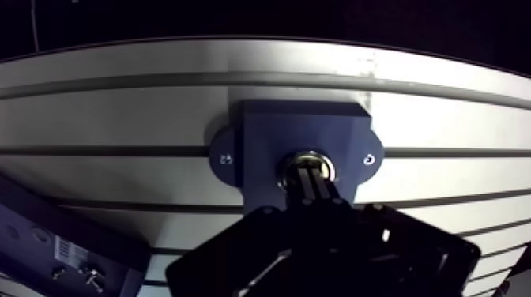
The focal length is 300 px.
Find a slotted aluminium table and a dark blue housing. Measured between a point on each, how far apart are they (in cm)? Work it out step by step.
Slotted aluminium table: pixel (119, 111), depth ~ 18.5 cm
Dark blue housing: pixel (269, 126), depth ~ 16.8 cm
Gap across the image ~ 9.8 cm
Depth gap = 18.5 - 16.8 = 1.7 cm
Distance = sqrt(gap across the image**2 + depth gap**2) = sqrt(9.8**2 + 1.7**2) = 9.9 cm
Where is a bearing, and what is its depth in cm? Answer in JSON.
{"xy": [290, 163], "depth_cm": 17.3}
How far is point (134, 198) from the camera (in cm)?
21.9
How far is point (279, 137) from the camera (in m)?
0.171
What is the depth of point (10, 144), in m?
0.193
